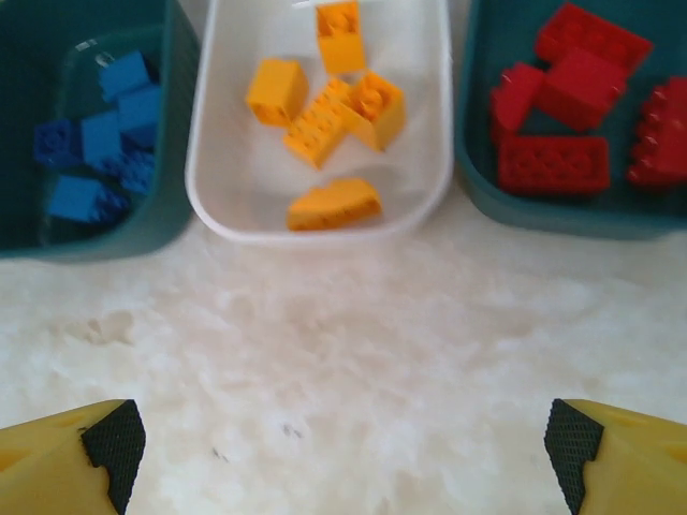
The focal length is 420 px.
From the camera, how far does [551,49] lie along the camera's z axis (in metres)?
0.291

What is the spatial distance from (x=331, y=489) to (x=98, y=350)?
0.203m

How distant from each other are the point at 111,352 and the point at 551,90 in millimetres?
364

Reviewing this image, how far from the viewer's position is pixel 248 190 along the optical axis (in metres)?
0.327

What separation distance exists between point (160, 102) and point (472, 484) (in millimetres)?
316

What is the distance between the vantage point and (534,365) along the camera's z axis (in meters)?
0.263

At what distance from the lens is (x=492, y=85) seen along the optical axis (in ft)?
1.018

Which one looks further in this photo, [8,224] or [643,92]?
[8,224]

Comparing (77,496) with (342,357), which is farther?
(342,357)

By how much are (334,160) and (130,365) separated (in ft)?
0.710

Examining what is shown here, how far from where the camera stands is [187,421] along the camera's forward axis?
0.293 meters

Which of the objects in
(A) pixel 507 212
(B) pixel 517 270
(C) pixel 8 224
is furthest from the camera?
(C) pixel 8 224

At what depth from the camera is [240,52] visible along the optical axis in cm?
34.0

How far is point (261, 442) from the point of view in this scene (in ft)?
0.921

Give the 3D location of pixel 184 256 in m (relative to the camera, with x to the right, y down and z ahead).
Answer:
(-0.124, -0.004, 0.327)

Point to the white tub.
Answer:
(322, 227)

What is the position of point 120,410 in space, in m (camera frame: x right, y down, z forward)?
(-0.045, 0.030, 0.085)

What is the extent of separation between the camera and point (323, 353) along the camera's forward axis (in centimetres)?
28.9
